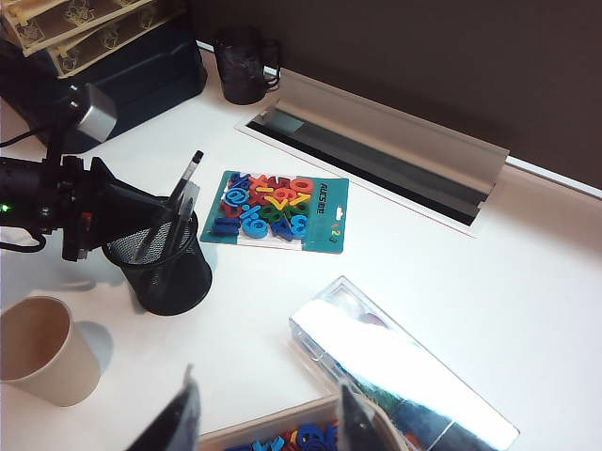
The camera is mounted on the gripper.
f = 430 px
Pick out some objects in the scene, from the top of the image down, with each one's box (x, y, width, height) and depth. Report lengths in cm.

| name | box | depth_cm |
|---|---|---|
| beige tray | [2, 0, 150, 56] | 54.5 |
| beige tray | [47, 0, 137, 78] | 60.1 |
| black mug | [214, 26, 66, 79] | 65.8 |
| pack of magnetic numbers | [200, 171, 149, 82] | 54.4 |
| black mesh pen holder | [103, 212, 109, 104] | 42.2 |
| clear plastic box | [290, 276, 229, 175] | 40.2 |
| beige cup | [0, 296, 100, 110] | 40.8 |
| beige tray | [198, 396, 210, 55] | 36.1 |

